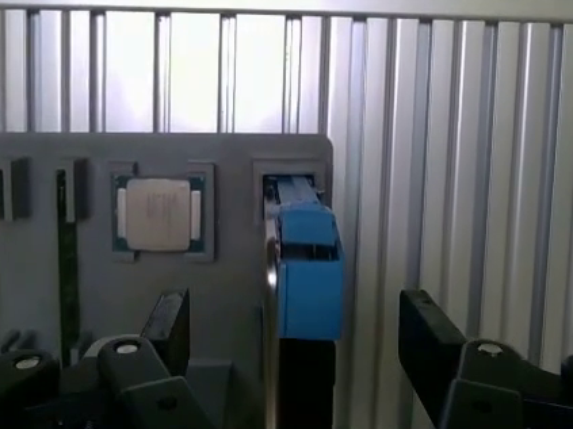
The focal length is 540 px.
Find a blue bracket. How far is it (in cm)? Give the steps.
Position in the image: (312, 251)
Edges: (280, 260), (343, 255)
Size in the image = √((343 - 280)² + (260 - 255)²) = 63 px
Physical size ≈ 2.1 cm
Depth = focal length · physical size / size in the image = 540 · 2.1 / 63 = 18.0 cm
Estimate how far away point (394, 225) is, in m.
0.331
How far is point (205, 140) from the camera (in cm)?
32.0
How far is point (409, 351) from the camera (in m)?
0.133
